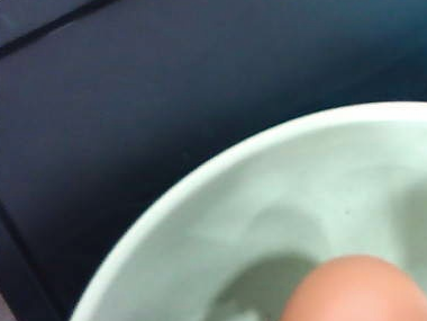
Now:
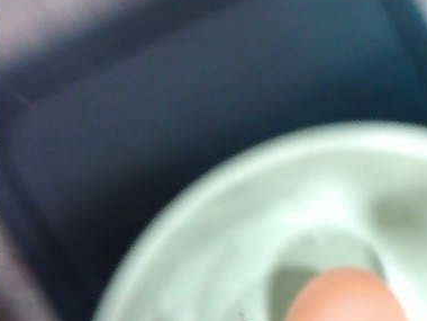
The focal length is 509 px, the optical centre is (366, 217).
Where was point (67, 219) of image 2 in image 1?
[39, 216]
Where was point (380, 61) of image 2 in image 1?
[406, 22]
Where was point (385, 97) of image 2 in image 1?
[413, 65]
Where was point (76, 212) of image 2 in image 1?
[50, 208]
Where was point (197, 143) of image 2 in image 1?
[191, 124]
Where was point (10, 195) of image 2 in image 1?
out of view
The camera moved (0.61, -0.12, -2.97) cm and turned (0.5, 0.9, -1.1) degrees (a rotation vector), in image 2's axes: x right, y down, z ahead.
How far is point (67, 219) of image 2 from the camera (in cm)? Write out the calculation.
Same point in image 1: (39, 216)
Lens distortion: small
Without the rotation = (39, 216) rotated by (-0.5, -0.9, 1.1) degrees = (28, 214)
Parallax in x = 28 - 67 = -39 px
Pixels from centre = 28 - 366 = -338 px
Depth = (focal length * move right - pixels from centre * move ahead) / parallax = (509 * 0.61 - (-338) * (-2.97)) / (-39) = (310.49 - 1003.86) / (-39) = -693.37 / (-39) = 17.8 cm
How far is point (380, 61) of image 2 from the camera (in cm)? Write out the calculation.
Same point in image 1: (406, 22)
Lens distortion: small
Without the rotation = (406, 22) rotated by (-0.5, -0.9, 1.1) degrees = (402, 28)
Parallax in y = 28 - 61 = -33 px
Pixels from centre = 28 - 217 = -189 px
Depth = (focal length * move down - pixels from centre * move ahead) / parallax = (509 * (-0.12) - (-189) * (-2.97)) / (-33) = (-61.08 - 561.33) / (-33) = -622.41 / (-33) = 18.9 cm
